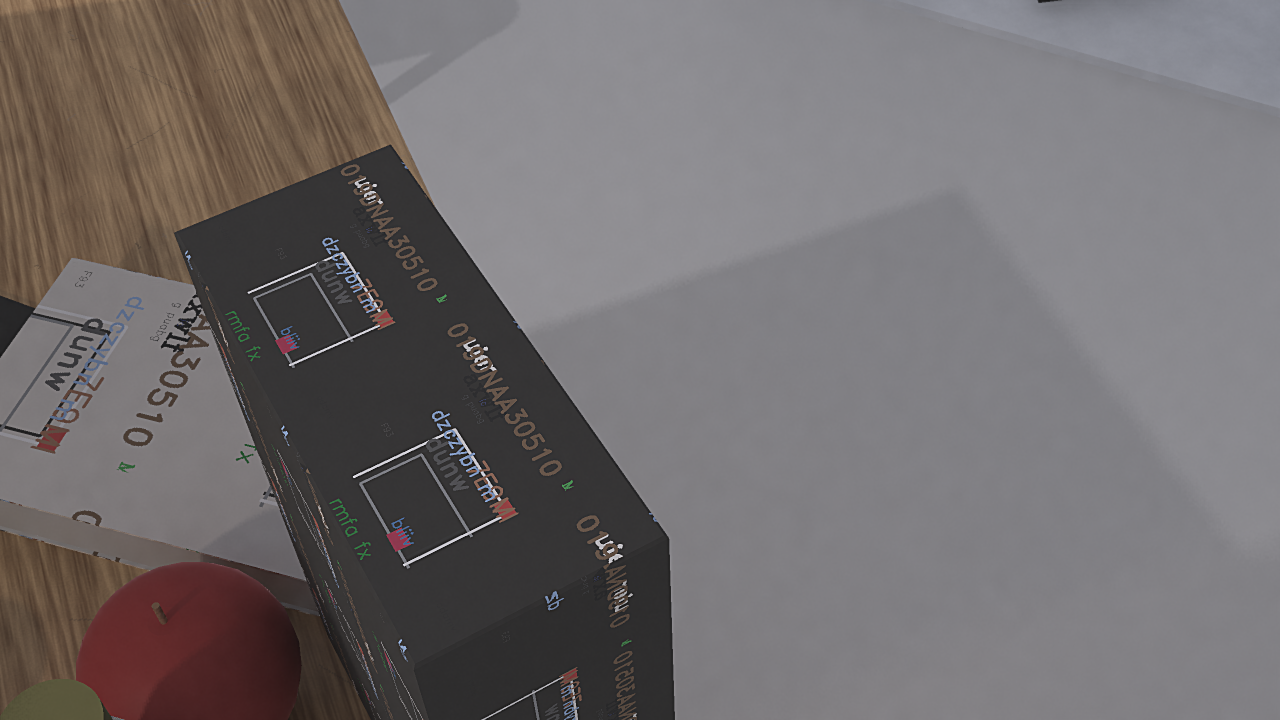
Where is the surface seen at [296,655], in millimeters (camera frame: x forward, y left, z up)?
(546, 119, -102)

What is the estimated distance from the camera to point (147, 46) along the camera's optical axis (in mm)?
813

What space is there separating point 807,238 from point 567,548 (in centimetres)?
152.7

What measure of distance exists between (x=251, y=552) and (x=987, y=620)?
42.39 inches

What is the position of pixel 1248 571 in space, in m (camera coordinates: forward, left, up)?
(1.557, -0.602, -0.209)

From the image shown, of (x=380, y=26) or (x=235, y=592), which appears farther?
(x=380, y=26)

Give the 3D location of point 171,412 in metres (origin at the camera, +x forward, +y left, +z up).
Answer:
(0.629, 0.187, -0.021)

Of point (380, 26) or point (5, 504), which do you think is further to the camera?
point (380, 26)

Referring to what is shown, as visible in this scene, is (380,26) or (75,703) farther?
(380,26)

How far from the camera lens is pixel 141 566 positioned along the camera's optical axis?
615mm

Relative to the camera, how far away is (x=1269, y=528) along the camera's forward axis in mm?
1587

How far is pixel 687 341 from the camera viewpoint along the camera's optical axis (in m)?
1.76

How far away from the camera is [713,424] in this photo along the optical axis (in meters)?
1.69

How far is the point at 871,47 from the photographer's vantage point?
2064mm

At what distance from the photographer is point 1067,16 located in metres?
2.07

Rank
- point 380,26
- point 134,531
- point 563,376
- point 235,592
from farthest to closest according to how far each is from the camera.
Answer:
point 380,26 → point 563,376 → point 134,531 → point 235,592

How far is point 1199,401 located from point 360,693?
1330 millimetres

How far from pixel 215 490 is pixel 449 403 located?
0.840 feet

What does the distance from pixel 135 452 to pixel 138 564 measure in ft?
0.14

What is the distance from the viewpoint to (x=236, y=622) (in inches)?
20.73

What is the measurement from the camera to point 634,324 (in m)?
1.78

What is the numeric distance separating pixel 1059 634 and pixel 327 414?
1.26m

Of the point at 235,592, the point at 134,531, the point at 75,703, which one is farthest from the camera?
the point at 134,531
